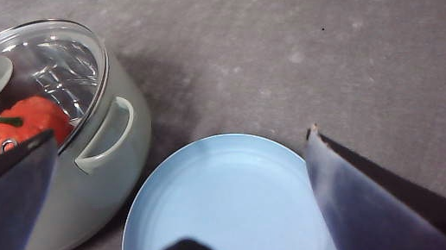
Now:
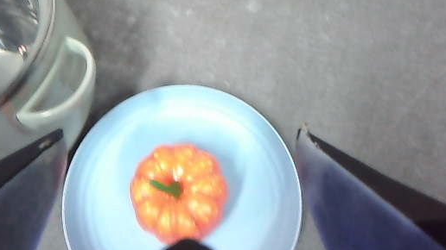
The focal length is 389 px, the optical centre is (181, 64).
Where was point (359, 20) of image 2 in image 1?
[405, 60]
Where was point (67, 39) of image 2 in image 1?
[116, 97]
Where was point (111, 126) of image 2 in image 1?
[166, 174]
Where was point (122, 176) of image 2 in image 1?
[175, 220]
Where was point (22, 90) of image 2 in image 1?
[80, 138]
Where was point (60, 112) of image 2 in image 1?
[109, 154]
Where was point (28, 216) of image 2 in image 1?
on the gripper
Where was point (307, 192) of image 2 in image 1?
on the gripper
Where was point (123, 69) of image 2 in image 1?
[178, 124]
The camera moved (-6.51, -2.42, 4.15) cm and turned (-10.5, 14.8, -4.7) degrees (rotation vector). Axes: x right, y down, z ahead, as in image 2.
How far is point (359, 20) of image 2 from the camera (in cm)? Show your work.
In image 1: (405, 60)
Lens distortion: small
Without the rotation = (405, 60) rotated by (10.5, -14.8, 4.7) degrees = (291, 5)
Shift in x = 291 - 359 = -68 px
Pixels from centre = 291 - 181 = 110 px
Depth = (focal length * move right - pixels from centre * move ahead) / shift = (389 * (-6.51) - 110 * 4.15) / (-68) = (-2532.39 - 456.5) / (-68) = -2988.89 / (-68) = 44.0 cm
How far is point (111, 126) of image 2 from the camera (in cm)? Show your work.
In image 1: (166, 174)
Lens distortion: small
Without the rotation = (166, 174) rotated by (10.5, -14.8, 4.7) degrees = (58, 97)
Shift in x = 58 - 111 = -53 px
Pixels from centre = 58 - 181 = -123 px
Depth = (focal length * move right - pixels from centre * move ahead) / shift = (389 * (-6.51) - (-123) * 4.15) / (-53) = (-2532.39 - (-510.45)) / (-53) = -2021.94 / (-53) = 38.1 cm
